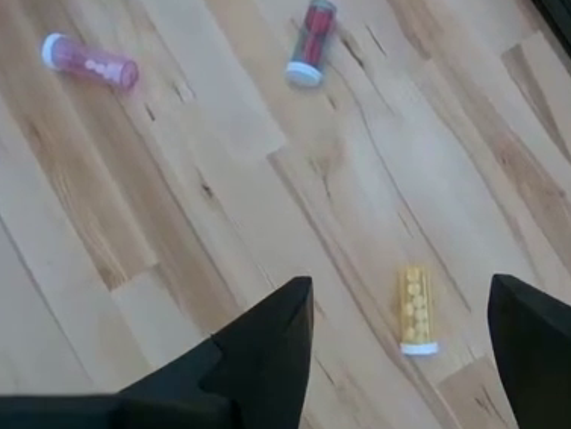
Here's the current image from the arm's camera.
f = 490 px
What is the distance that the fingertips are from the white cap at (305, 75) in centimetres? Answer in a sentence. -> From the end effector fingertips to the white cap at (305, 75) it is 28.7 cm.
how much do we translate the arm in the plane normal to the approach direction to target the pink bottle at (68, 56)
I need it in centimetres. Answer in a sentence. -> To face the pink bottle at (68, 56) head-on, the hand should translate 23.1 cm left and 3.7 cm up.
